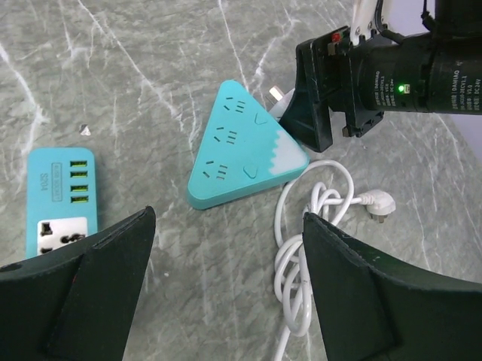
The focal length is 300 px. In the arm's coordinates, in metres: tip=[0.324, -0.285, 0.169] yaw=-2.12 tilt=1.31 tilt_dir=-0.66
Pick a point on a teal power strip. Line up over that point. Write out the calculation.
Teal power strip: pixel (61, 173)
Going straight down, the gripper lands at: (171, 259)
Gap right in the picture: about -0.101 m
Gap up in the picture: about 0.056 m
Picture right, in the arm's axes = (cos(yaw), sin(yaw)) = (cos(-2.12), sin(-2.12)) = (-0.522, -0.853)
Picture up, in the arm's axes = (-sin(yaw), cos(yaw)) = (0.853, -0.522)
Move = gap right * picture right + gap up * picture up = -0.101 * (-0.522, -0.853) + 0.056 * (0.853, -0.522) = (0.100, 0.057) m
Target = tip + move = (0.324, -0.285) + (0.100, 0.057) = (0.424, -0.228) m
Distance to move = sqrt(0.100^2 + 0.057^2) = 0.115 m
Already lined up (within 0.02 m)? 0.115 >= 0.02, so no
